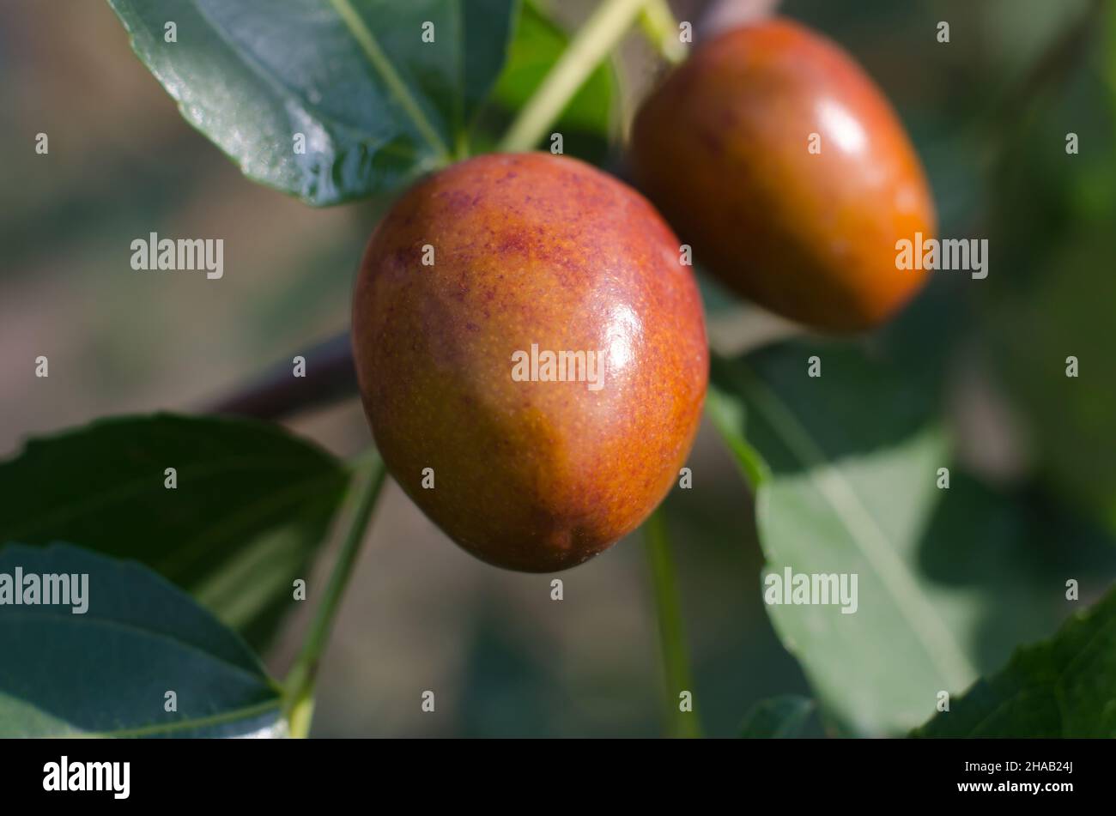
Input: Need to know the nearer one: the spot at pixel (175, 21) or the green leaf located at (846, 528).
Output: The spot at pixel (175, 21)
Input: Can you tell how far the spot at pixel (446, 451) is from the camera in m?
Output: Roughly 0.105 m
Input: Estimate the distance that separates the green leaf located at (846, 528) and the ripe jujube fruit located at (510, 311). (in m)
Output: Roughly 0.051 m
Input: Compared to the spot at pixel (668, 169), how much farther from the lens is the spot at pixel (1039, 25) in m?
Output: Roughly 0.057 m
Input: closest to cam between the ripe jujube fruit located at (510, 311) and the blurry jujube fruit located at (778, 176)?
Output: The ripe jujube fruit
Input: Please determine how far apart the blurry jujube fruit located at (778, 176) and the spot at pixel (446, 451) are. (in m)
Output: Roughly 0.040 m
